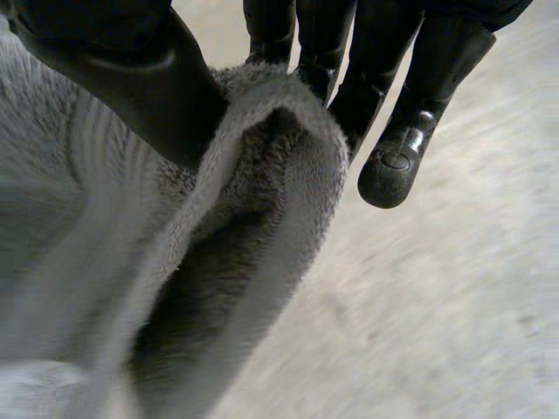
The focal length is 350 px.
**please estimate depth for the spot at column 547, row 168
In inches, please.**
26.1 inches from the camera.

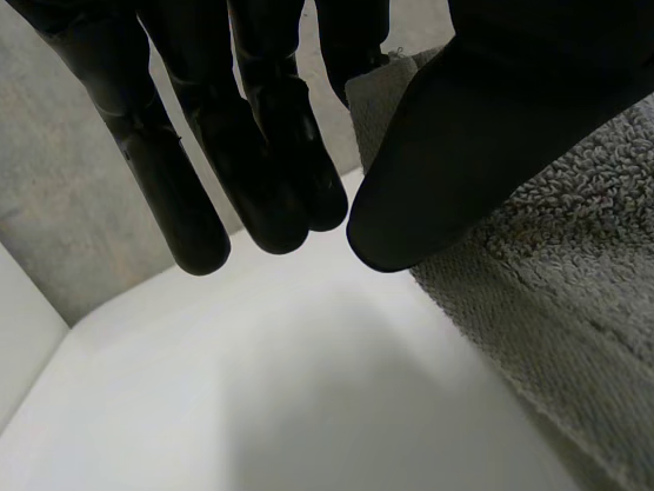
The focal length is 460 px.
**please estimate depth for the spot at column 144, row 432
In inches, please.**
10.7 inches from the camera.

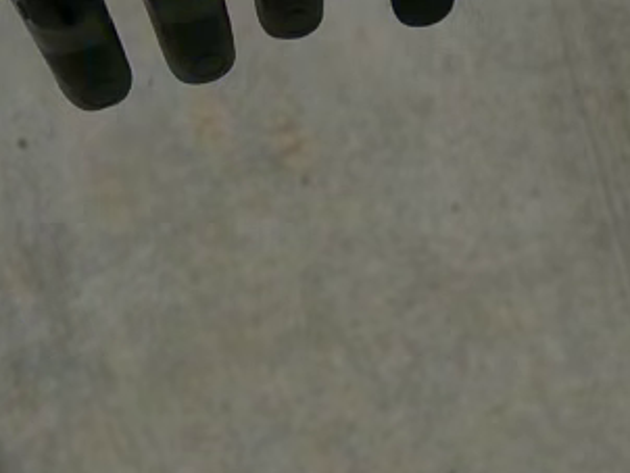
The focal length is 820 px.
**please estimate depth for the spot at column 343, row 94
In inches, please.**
26.6 inches from the camera.

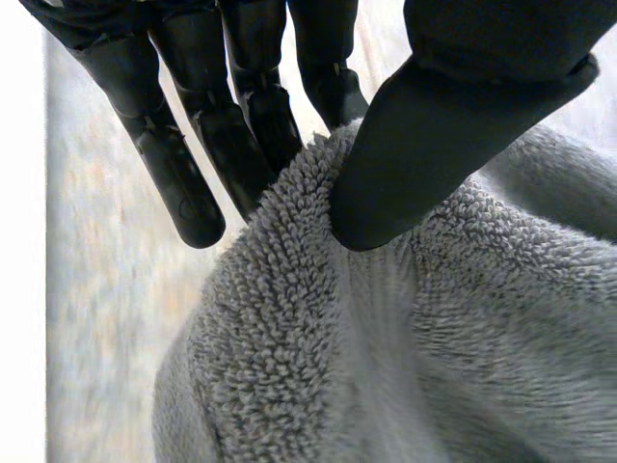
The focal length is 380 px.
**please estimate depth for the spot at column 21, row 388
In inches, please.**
18.4 inches from the camera.

